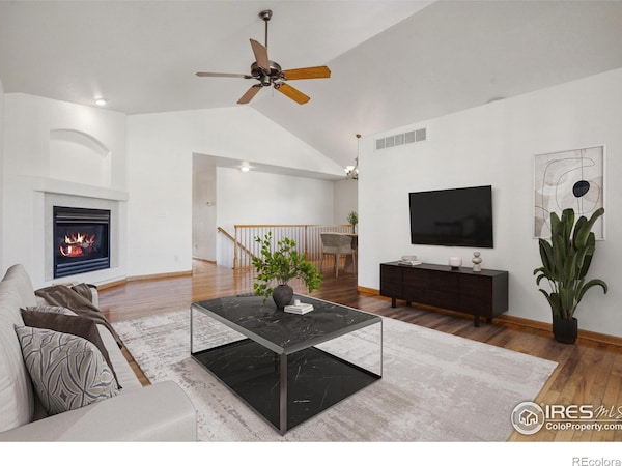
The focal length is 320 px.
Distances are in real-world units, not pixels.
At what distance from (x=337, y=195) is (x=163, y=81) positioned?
6934mm

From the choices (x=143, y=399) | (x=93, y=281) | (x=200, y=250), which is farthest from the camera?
(x=200, y=250)

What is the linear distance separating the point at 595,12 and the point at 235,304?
4.50 meters

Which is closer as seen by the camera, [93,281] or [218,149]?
[93,281]

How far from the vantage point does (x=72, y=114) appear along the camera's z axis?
4693 mm

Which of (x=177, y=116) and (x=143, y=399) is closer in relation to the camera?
(x=143, y=399)

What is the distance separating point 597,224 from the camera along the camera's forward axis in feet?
9.95

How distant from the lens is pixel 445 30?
4.00m

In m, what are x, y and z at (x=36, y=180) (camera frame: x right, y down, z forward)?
(-3.63, -0.69, 4.14)

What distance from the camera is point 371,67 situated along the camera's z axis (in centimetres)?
510

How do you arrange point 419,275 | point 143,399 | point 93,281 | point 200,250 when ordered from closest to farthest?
point 143,399 < point 419,275 < point 93,281 < point 200,250

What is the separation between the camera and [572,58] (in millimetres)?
3793

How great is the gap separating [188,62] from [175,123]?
2469 millimetres

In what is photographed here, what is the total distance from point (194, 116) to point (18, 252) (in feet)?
12.9

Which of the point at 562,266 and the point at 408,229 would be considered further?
the point at 408,229

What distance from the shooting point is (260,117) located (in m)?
7.81

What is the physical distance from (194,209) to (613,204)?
29.1 feet

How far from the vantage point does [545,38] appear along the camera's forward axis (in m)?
3.69

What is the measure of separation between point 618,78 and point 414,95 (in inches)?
112

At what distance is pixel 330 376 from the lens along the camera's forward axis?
2242 millimetres

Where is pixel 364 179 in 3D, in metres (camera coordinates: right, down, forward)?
(0.85, -0.85, 5.07)

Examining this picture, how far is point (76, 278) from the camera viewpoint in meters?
4.63

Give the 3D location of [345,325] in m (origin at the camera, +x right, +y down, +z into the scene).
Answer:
(0.22, 0.60, 2.04)
